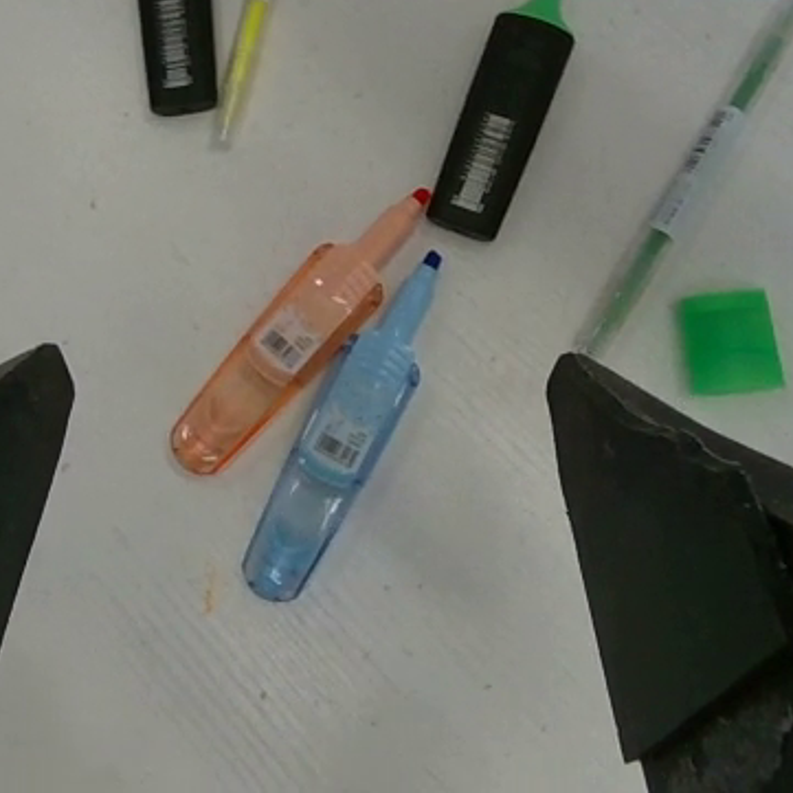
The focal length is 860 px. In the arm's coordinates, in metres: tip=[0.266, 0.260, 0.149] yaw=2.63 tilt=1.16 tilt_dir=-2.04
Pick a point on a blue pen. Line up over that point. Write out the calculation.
Blue pen: pixel (374, 376)
Going straight down, the gripper lands at: (365, 435)
Offset right in the picture ≈ 0.004 m
Offset up in the picture ≈ 0.018 m
Picture right, in the arm's axes = (cos(yaw), sin(yaw)) = (cos(2.63), sin(2.63)) = (-0.872, 0.490)
Picture up, in the arm's axes = (-sin(yaw), cos(yaw)) = (-0.490, -0.872)
Move = offset right * picture right + offset up * picture up = 0.004 * (-0.872, 0.490) + 0.018 * (-0.490, -0.872) = (-0.012, -0.014) m
Target = tip + move = (0.266, 0.260) + (-0.012, -0.014) = (0.254, 0.246) m
Length of the move = sqrt((-0.012)^2 + (-0.014)^2) = 0.018 m
Lined up to begin with (within 0.02 m)? 0.018 < 0.02, so yes
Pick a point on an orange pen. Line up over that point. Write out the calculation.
Orange pen: pixel (330, 293)
Going straight down, the gripper lands at: (365, 435)
Offset right in the picture ≈ -0.010 m
Offset up in the picture ≈ 0.045 m
Picture right, in the arm's axes = (cos(yaw), sin(yaw)) = (cos(2.63), sin(2.63)) = (-0.872, 0.490)
Picture up, in the arm's axes = (-sin(yaw), cos(yaw)) = (-0.490, -0.872)
Move = offset right * picture right + offset up * picture up = -0.010 * (-0.872, 0.490) + 0.045 * (-0.490, -0.872) = (-0.013, -0.044) m
Target = tip + move = (0.266, 0.260) + (-0.013, -0.044) = (0.253, 0.216) m
Length of the move = sqrt((-0.013)^2 + (-0.044)^2) = 0.046 m
Lined up to begin with (within 0.02 m)? 0.046 >= 0.02, so no
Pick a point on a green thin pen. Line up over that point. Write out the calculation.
Green thin pen: pixel (677, 209)
Going straight down, the gripper lands at: (365, 435)
Offset right in the picture ≈ 0.100 m
Offset up in the picture ≈ 0.071 m
Picture right, in the arm's axes = (cos(yaw), sin(yaw)) = (cos(2.63), sin(2.63)) = (-0.872, 0.490)
Picture up, in the arm's axes = (-sin(yaw), cos(yaw)) = (-0.490, -0.872)
Move = offset right * picture right + offset up * picture up = 0.100 * (-0.872, 0.490) + 0.071 * (-0.490, -0.872) = (-0.122, -0.013) m
Target = tip + move = (0.266, 0.260) + (-0.122, -0.013) = (0.144, 0.247) m
Length of the move = sqrt((-0.122)^2 + (-0.013)^2) = 0.123 m
Lined up to begin with (within 0.02 m)? 0.123 >= 0.02, so no
